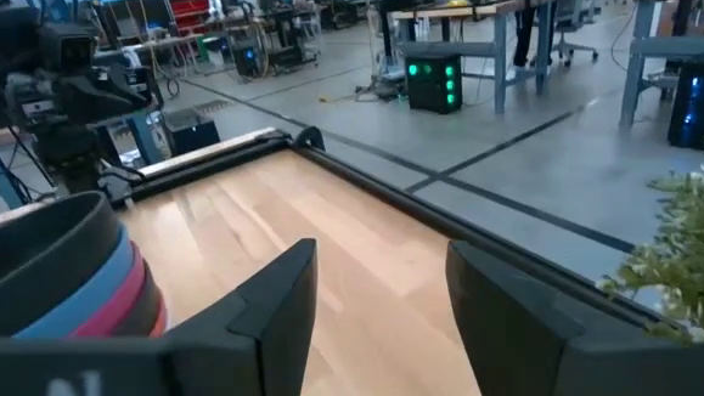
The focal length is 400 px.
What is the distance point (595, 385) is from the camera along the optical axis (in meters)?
0.055

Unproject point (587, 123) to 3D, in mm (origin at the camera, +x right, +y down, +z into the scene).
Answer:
(1705, -540, 2859)

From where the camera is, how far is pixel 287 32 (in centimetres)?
580.3

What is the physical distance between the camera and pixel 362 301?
381 mm

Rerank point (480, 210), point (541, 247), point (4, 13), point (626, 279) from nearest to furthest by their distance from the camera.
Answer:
point (626, 279), point (4, 13), point (541, 247), point (480, 210)

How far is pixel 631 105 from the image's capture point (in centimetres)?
276.6

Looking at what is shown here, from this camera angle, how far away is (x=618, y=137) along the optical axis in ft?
8.360

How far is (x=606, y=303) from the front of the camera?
312mm

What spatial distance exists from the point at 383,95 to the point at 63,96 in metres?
4.152

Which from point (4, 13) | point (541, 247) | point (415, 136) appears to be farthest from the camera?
point (415, 136)

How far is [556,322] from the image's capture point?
0.064 metres

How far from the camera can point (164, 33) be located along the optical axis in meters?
5.186

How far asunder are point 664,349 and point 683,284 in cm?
16.0

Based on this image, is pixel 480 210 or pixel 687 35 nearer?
pixel 480 210

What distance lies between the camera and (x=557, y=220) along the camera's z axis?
1857 millimetres

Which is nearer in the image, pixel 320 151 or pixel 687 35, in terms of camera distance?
pixel 320 151

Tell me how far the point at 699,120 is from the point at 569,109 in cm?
99.7

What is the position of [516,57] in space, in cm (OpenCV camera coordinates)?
(153.9, -131.6, 371.2)

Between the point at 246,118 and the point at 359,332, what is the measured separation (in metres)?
4.572

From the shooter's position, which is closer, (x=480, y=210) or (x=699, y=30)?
(x=480, y=210)

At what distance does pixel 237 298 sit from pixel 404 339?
11.24 inches

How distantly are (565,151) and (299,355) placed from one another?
2.801 metres

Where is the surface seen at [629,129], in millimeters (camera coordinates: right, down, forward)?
(1850, -458, 2635)
